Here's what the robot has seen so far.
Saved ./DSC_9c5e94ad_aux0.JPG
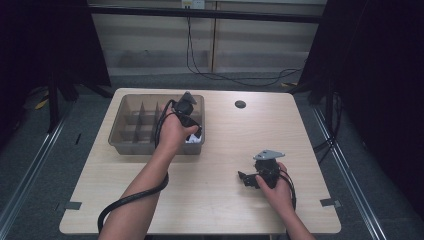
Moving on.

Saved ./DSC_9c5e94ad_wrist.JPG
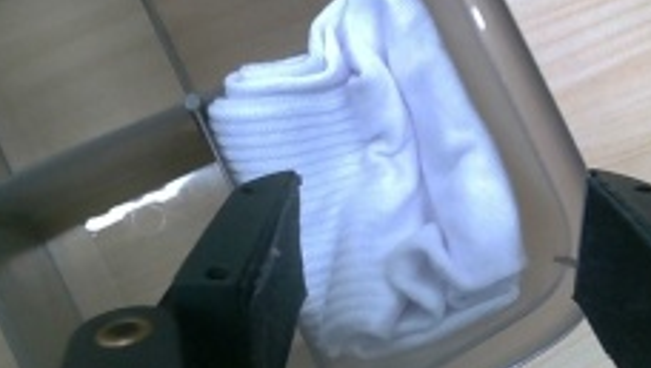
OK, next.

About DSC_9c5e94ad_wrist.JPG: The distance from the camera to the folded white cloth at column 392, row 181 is 14.8 cm.
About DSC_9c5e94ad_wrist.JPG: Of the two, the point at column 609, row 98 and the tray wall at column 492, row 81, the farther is the point at column 609, row 98.
